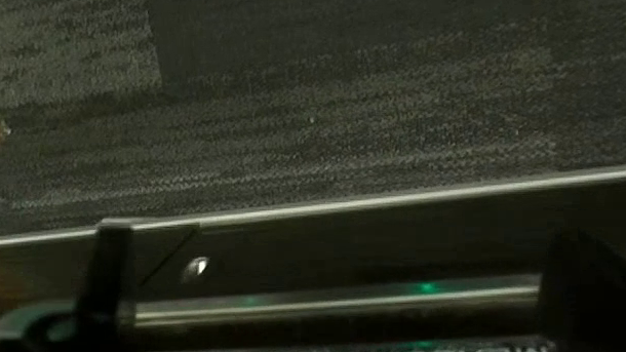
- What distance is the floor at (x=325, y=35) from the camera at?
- 107.0 cm.
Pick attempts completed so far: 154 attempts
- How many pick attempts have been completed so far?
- 154 attempts
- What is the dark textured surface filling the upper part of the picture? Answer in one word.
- Carpet
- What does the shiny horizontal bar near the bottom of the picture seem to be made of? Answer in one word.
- Metal
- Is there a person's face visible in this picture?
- No, there isn't.
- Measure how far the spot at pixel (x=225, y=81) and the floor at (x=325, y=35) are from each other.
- 16.0 cm.
